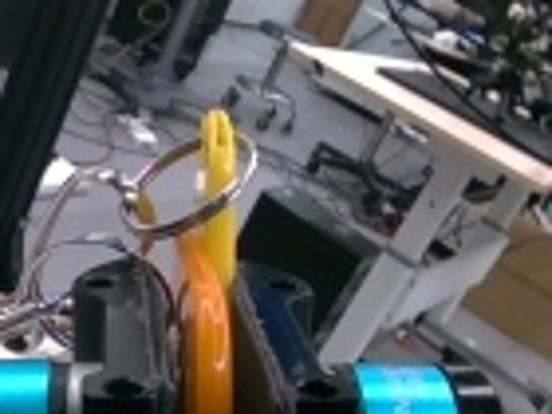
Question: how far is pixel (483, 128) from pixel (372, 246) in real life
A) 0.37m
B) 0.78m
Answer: A

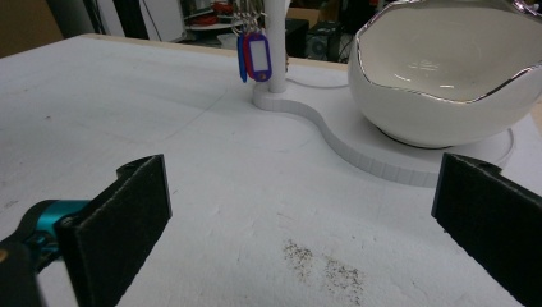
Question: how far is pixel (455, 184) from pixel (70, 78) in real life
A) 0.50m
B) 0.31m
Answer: A

